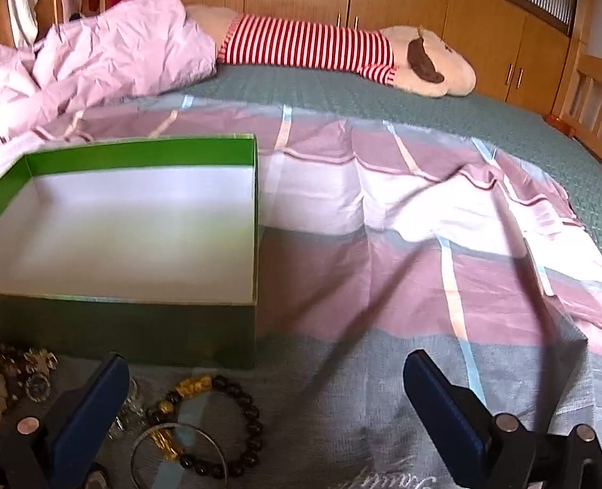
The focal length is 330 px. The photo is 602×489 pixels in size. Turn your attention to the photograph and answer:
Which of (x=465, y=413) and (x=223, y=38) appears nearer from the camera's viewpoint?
(x=465, y=413)

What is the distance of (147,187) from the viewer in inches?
12.46

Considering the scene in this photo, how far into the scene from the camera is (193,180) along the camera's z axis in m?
0.320

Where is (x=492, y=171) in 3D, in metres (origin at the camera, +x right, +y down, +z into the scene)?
(0.309, -0.118, 0.455)

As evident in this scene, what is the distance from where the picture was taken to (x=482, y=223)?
366 mm

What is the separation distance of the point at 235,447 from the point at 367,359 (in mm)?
101

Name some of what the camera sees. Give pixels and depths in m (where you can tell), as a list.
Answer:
- patterned sheet (380, 245): 0.290 m
- silver bangle (179, 472)
- striped plush toy (380, 53): 0.843 m
- crumpled pink quilt (103, 58): 0.513 m

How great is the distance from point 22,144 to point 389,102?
0.767m

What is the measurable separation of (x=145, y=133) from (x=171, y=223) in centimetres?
25.5

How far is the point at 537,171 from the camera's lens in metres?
0.502

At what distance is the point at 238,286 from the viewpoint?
0.251 meters

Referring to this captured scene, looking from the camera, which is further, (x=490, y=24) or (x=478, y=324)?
(x=490, y=24)

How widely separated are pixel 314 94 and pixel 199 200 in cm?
47.2

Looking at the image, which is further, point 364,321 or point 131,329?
point 364,321

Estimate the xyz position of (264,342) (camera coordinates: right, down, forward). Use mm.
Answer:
(-24, 67, 218)

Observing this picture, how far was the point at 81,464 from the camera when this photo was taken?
0.178 ft

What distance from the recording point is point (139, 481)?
0.134 metres

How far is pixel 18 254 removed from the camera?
24.2cm
